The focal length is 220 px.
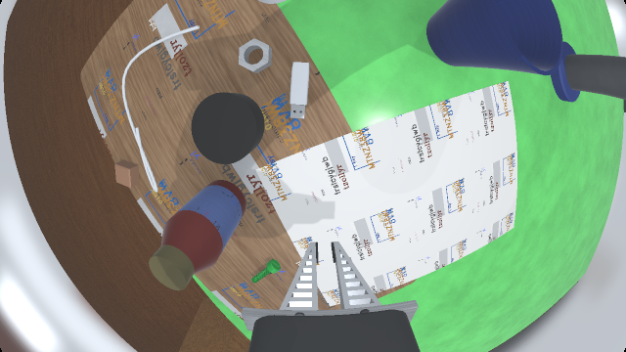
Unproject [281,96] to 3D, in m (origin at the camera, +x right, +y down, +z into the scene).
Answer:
(-0.028, -0.069, 0.184)

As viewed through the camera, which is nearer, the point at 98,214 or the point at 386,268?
the point at 386,268

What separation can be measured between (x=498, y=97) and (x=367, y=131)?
6.44 inches

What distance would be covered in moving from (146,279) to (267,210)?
83.87 inches

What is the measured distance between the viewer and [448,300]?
0.274 m

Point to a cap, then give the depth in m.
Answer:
(227, 127), 0.166 m

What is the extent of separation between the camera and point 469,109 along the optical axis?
7.13 inches

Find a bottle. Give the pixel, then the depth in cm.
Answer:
(198, 234), 13.4 cm

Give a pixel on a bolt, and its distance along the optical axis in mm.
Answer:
[270,268], 228 mm

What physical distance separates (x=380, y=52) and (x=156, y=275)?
0.816ft

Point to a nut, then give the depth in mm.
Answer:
(248, 50), 164 mm

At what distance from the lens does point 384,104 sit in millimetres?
185

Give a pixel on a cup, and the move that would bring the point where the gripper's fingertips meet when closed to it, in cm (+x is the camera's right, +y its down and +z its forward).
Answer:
(490, 39), offset (9.6, -13.6, -9.3)

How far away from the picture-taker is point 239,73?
177 millimetres

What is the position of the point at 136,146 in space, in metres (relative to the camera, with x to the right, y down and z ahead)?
(-0.204, -0.035, 0.199)

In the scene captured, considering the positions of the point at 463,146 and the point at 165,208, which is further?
the point at 165,208

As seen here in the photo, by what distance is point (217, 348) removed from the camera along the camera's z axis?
0.972 m

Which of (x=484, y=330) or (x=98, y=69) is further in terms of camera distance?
(x=484, y=330)

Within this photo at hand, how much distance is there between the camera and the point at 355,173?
206mm

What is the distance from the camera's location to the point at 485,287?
0.270 metres

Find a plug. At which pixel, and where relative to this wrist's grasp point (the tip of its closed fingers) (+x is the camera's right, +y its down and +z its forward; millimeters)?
(298, 89), offset (-21, -127, -3)

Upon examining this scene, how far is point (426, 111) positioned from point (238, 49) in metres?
0.183

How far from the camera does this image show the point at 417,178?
0.677ft
